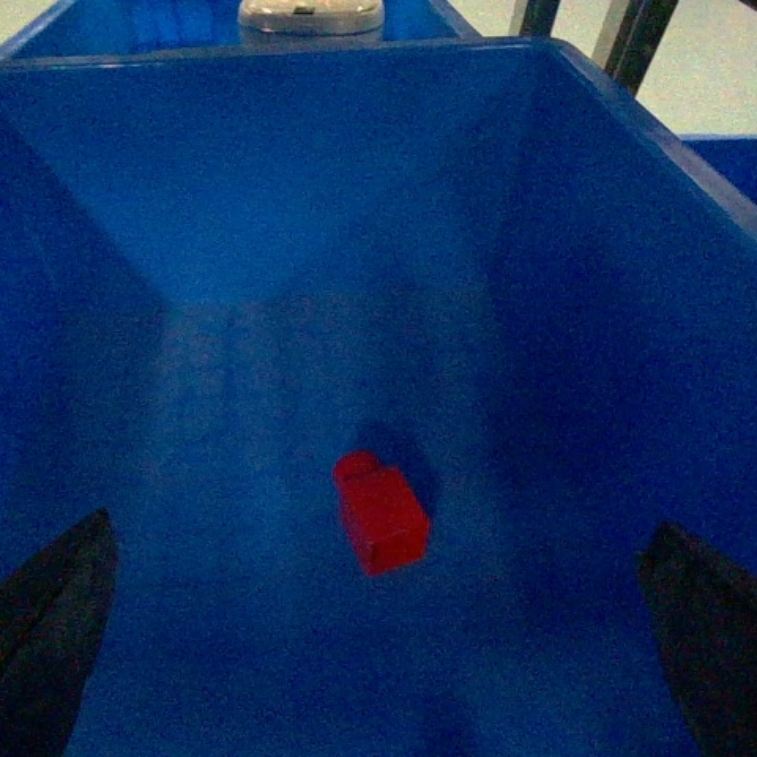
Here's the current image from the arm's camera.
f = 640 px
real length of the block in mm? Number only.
63
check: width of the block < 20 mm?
Nope
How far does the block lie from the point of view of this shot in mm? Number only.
301
